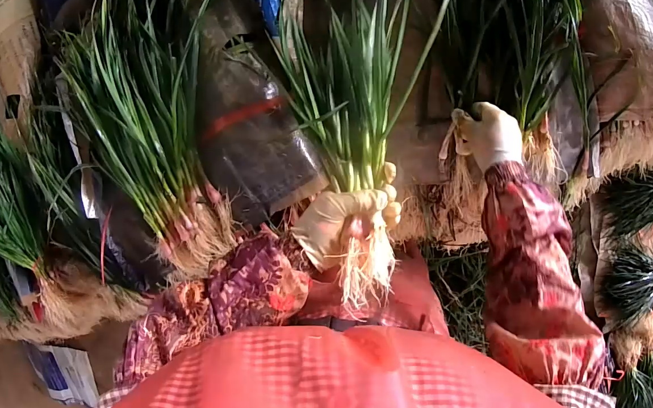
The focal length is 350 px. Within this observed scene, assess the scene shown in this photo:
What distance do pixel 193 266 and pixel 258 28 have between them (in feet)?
1.31

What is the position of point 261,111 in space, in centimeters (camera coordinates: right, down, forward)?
(-9.8, -13.8, 49.9)

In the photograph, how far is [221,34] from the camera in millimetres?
479

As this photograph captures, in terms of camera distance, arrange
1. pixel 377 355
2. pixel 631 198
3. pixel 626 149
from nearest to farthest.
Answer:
pixel 377 355 → pixel 626 149 → pixel 631 198

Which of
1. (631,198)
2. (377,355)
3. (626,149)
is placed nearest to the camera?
(377,355)

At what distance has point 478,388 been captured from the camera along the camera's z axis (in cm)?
20.5

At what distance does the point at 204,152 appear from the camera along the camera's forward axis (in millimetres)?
533

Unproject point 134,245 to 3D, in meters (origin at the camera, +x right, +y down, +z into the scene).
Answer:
(-0.346, 0.070, 0.555)

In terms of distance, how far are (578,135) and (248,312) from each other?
21.36 inches

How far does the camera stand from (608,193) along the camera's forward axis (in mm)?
1113

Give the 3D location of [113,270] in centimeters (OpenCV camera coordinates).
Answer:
(-43.3, 12.7, 60.2)

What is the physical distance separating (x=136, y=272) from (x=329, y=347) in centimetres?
47.6

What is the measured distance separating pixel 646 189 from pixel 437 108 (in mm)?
1336

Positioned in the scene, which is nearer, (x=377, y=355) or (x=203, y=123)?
(x=377, y=355)

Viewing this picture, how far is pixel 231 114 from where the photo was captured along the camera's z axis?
1.669 ft

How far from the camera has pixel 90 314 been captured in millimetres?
827

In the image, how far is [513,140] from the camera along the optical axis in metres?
0.41

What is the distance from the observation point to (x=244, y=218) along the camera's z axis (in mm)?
562

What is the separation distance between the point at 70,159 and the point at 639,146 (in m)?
1.08

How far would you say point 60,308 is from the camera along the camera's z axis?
676 millimetres

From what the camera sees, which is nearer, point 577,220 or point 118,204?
point 118,204

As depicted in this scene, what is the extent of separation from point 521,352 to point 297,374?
20.1 cm
